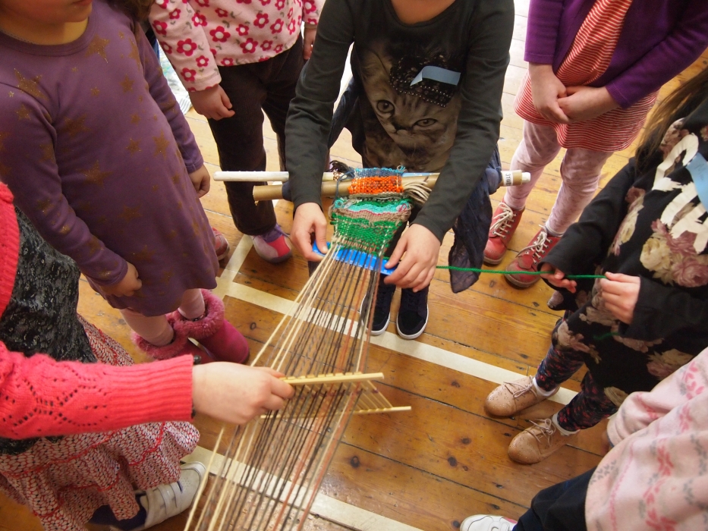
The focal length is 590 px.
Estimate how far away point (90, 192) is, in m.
0.79
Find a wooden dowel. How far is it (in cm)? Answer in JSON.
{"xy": [344, 186], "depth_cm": 86.6}
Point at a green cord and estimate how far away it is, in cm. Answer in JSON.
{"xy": [515, 271], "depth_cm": 96.1}
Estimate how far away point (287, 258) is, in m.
1.41
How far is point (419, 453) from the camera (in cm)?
115.9
